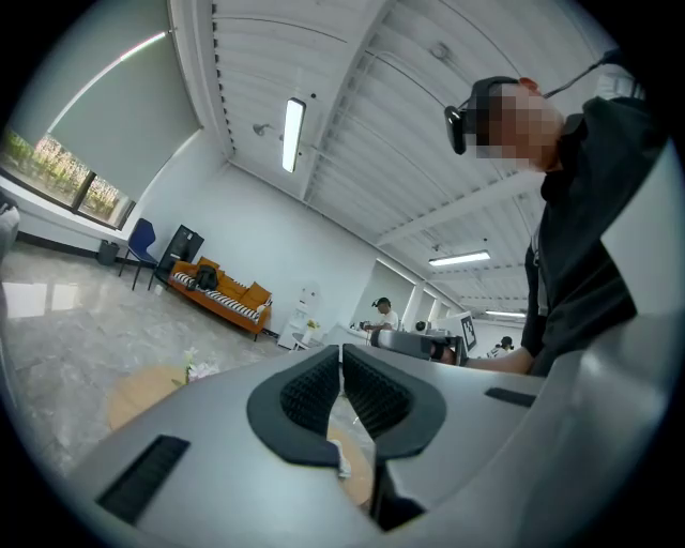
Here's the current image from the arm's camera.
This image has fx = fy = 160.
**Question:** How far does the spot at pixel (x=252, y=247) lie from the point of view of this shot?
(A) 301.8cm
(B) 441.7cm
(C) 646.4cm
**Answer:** A

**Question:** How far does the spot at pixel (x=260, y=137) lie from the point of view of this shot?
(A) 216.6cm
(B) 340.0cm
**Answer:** A

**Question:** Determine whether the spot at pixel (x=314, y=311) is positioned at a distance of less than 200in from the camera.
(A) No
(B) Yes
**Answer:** B

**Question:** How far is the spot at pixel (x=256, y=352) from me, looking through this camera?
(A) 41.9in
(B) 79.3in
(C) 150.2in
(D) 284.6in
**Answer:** B

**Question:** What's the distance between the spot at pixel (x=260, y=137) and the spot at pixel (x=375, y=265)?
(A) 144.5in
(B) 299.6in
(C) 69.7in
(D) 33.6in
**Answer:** A

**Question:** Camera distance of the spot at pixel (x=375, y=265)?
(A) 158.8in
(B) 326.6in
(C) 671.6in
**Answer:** A

